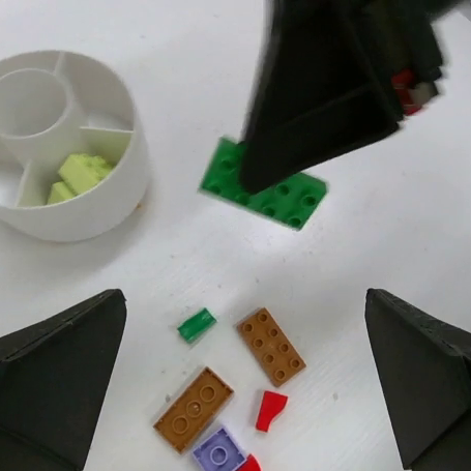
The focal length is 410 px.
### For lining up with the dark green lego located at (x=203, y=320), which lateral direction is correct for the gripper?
left

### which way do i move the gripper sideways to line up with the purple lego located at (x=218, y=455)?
left

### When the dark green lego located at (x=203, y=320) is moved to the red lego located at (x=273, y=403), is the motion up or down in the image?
down

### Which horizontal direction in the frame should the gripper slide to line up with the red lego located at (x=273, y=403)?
right

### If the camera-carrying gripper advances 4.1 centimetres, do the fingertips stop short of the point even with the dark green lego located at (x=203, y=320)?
yes

